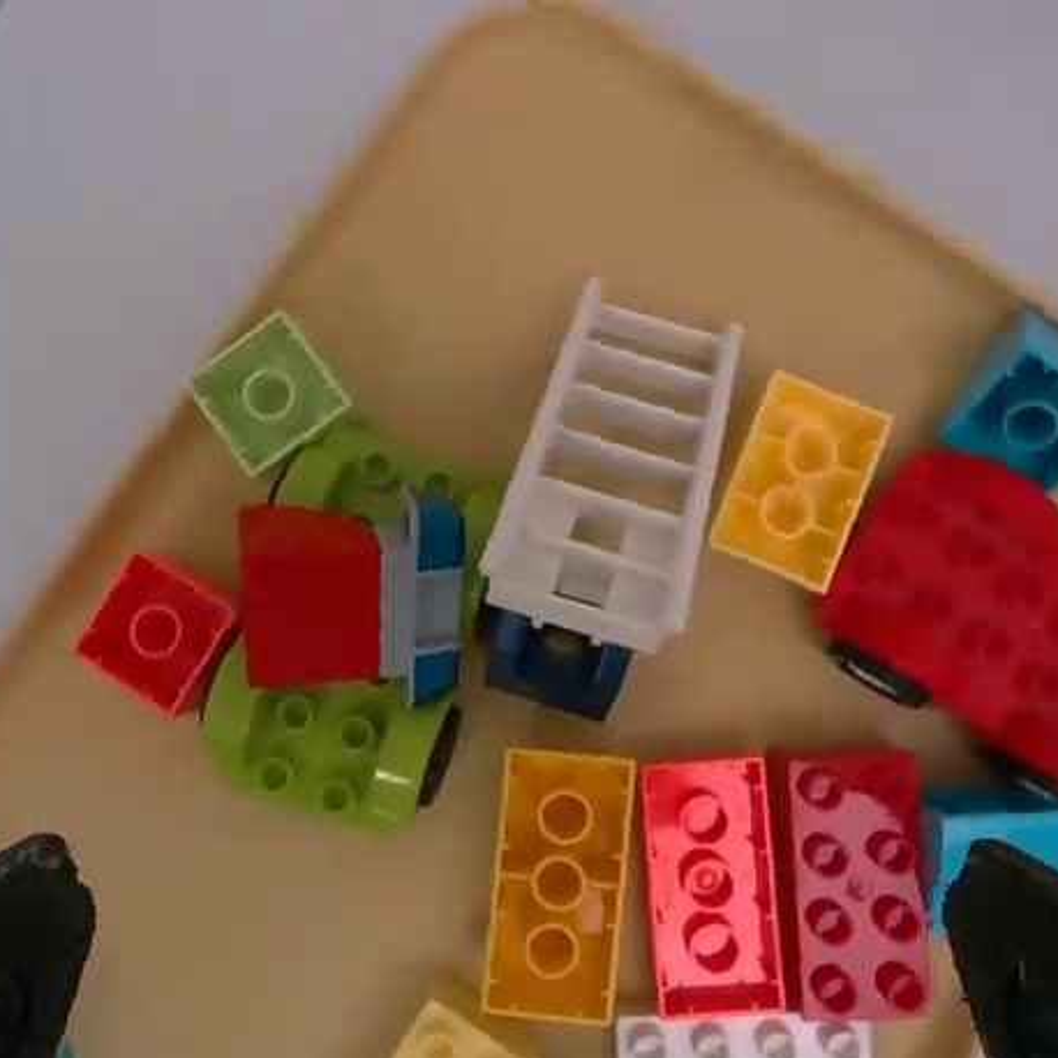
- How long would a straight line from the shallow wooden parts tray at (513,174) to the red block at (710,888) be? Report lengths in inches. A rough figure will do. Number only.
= 8
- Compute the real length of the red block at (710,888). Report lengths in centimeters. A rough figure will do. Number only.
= 6
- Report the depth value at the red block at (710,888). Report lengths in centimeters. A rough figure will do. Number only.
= 23
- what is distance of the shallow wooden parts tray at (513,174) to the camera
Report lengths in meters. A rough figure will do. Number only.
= 0.26
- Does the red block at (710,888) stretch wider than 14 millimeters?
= Yes
